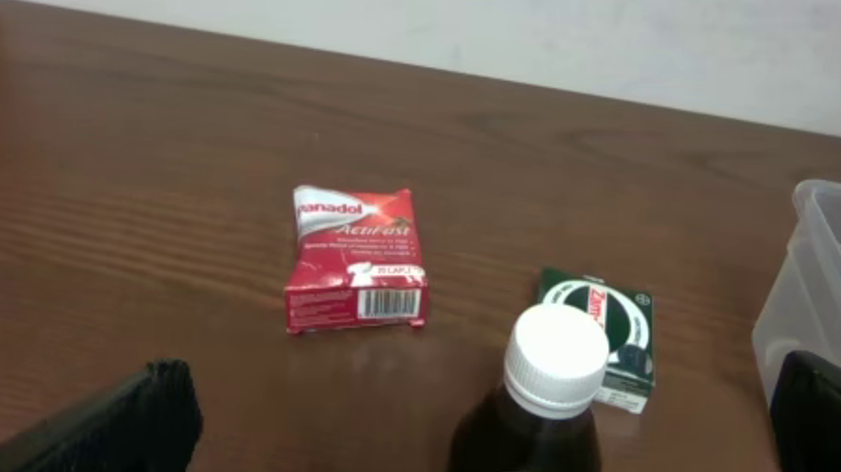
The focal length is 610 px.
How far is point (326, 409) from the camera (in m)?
0.277
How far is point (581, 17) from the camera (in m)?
0.567
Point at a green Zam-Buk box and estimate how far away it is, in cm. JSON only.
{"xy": [622, 309], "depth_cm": 31.6}
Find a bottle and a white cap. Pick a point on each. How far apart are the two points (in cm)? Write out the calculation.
Bottle: at (527, 444), depth ≈ 18.6 cm
White cap: at (555, 360), depth ≈ 17.5 cm
Offset in the image plane ≈ 3.0 cm
Depth offset = 18.6 - 17.5 = 1.1 cm
Distance = √(offset in the image plane² + depth offset²) = √(3.0² + 1.1²) = 3.2 cm
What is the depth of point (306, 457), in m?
0.255
